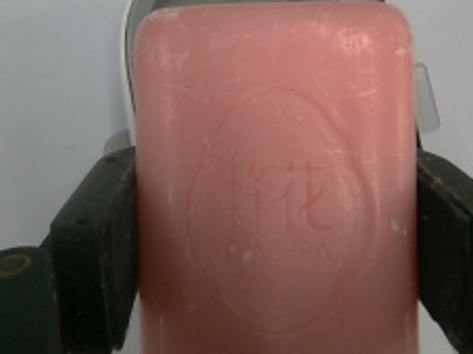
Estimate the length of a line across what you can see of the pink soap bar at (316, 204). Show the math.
Actual size ≈ 5.1 cm
Edges: (139, 206), (416, 203)
Apparent size = sqrt((416 - 139)^2 + (206 - 203)^2) = 277 px
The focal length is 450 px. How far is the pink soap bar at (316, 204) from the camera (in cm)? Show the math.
Depth = focal length * actual size / apparent size = 450 * 5.1 / 277 = 8.3 cm
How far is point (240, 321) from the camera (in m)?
0.080
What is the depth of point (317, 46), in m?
0.078
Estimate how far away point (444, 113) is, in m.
0.198
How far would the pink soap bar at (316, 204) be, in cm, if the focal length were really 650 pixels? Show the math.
Depth = focal length * actual size / apparent size = 650 * 5.1 / 277 = 12.0 cm
